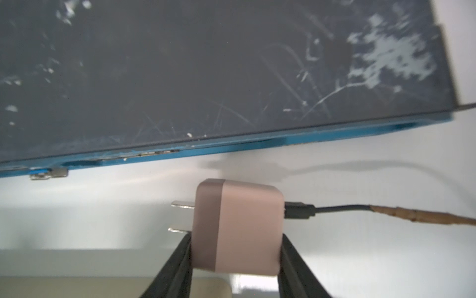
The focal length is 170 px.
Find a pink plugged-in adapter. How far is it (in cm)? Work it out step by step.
Position in the image: (238, 212)
Edges: (193, 223), (282, 230)
Apparent span = √((282 − 193)² + (230 − 223)²) = 89 px
Real span ≈ 4.4 cm
Depth = focal length × real span ÷ apparent span = 170 × 4.4 ÷ 89 = 8.4 cm
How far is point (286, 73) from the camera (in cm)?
8.5
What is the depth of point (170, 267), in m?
0.069
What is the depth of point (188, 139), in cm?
8.5
